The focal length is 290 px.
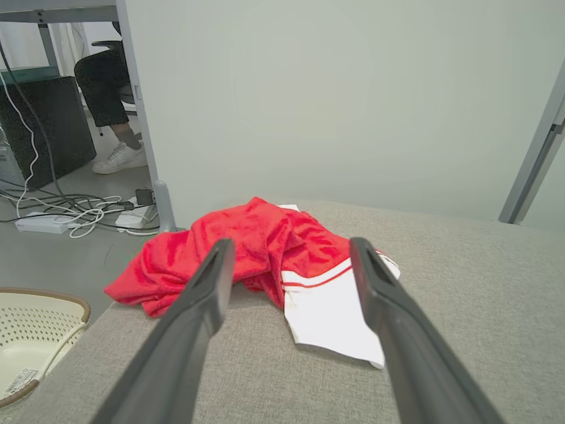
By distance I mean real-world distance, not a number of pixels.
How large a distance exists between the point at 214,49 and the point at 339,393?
0.73m

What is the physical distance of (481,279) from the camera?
30.6cm

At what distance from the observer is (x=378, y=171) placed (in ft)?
2.38

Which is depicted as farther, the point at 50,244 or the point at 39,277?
the point at 50,244

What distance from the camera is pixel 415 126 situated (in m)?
0.66

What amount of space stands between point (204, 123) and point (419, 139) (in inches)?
21.30

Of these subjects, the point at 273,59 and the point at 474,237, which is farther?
the point at 273,59

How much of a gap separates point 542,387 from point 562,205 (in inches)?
27.23

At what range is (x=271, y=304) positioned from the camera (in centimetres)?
28.5

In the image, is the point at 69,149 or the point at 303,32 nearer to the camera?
the point at 303,32

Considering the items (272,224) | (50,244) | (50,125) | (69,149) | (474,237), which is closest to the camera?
(272,224)

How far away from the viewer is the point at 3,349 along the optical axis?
650 millimetres

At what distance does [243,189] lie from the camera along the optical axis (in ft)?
2.76

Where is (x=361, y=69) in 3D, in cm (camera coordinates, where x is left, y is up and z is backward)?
(-17.4, 31.1, -63.4)

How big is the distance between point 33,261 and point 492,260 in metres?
1.28

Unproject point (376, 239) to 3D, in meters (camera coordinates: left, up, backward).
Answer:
(-0.128, -0.038, -0.384)

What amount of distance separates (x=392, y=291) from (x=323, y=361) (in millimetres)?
186

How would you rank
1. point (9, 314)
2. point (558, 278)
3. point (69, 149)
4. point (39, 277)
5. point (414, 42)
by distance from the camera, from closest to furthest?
point (558, 278), point (414, 42), point (9, 314), point (39, 277), point (69, 149)

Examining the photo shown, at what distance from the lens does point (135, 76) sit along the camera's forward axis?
0.76 metres

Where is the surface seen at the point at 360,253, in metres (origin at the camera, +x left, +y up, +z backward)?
(-0.025, -0.013, -0.090)

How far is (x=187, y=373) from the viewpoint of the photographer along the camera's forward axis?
6.4 cm

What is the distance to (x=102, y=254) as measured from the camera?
3.345ft

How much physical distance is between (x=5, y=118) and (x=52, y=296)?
89.8cm
